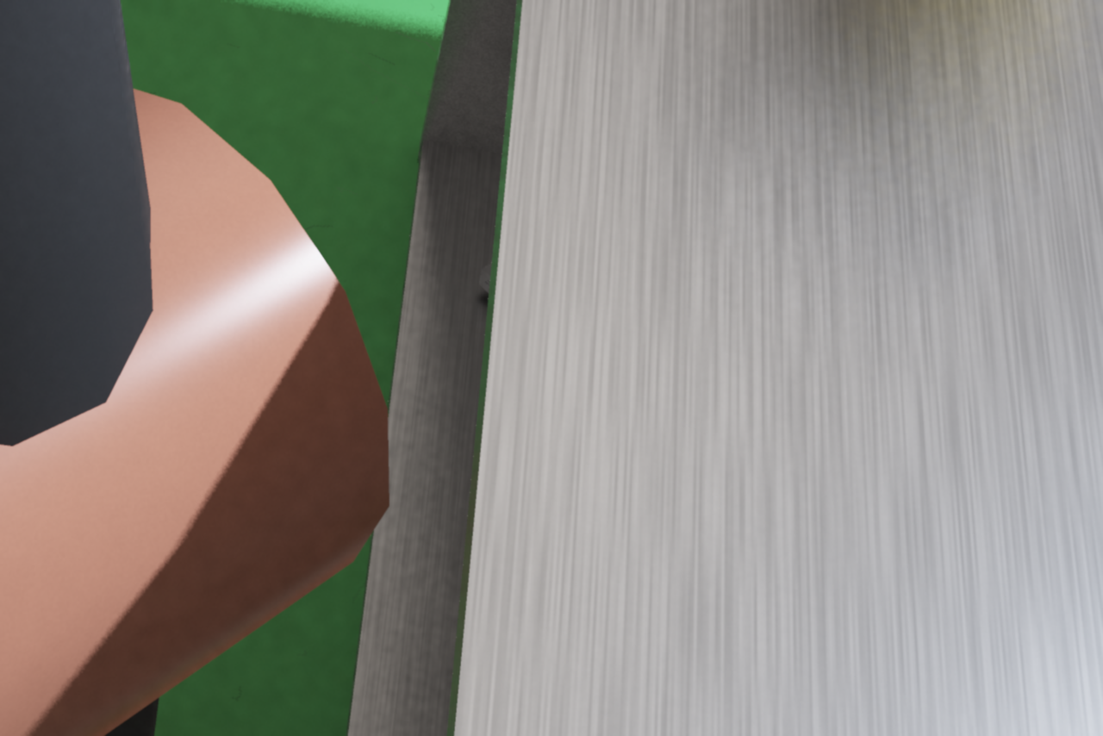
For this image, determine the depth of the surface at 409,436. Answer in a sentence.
Its depth is about 69.3 centimetres.

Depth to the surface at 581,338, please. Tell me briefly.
Maybe 38.7 centimetres.

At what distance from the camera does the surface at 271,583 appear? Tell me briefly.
Close to 42.4 centimetres.

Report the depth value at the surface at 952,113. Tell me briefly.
About 43.9 centimetres from the camera.

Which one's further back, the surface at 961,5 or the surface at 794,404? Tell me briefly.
Looks like the surface at 961,5.

